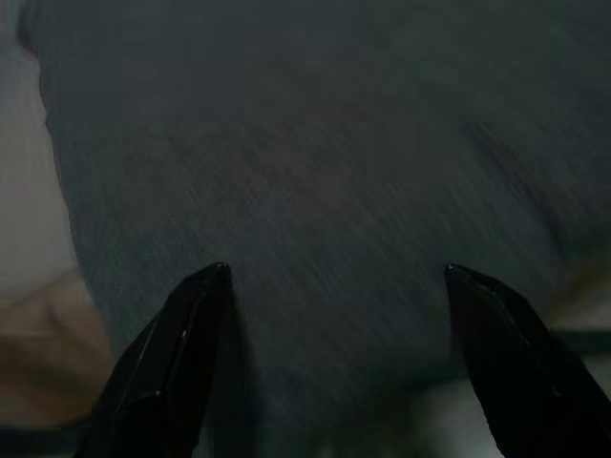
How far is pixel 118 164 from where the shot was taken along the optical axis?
5.69 inches

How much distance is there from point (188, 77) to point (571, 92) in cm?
14.4

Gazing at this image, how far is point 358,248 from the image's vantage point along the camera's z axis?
11.0 cm

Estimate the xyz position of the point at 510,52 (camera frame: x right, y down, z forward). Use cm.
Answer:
(7.8, -6.4, 14.7)

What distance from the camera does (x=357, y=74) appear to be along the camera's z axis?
155 millimetres

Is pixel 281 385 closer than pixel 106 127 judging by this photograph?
Yes

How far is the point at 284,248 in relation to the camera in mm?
112

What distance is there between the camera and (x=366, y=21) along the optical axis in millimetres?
172

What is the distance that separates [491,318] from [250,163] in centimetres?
8.3

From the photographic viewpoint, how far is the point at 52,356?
0.356 meters

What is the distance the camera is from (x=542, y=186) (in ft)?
0.381

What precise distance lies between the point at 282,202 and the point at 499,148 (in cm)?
6.9

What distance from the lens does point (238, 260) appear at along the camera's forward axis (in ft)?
0.371

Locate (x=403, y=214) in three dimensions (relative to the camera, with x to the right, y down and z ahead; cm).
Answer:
(2.9, -0.2, 11.2)

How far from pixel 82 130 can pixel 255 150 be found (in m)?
0.085

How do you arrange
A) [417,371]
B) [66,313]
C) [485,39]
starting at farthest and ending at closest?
[66,313] > [485,39] > [417,371]

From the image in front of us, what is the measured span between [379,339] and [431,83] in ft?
0.318

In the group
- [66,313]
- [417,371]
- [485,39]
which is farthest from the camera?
[66,313]

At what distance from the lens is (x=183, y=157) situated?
13.5cm

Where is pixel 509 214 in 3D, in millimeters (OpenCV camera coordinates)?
(60, -2, 114)

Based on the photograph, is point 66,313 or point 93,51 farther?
point 66,313

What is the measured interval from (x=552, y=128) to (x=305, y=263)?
0.289 ft
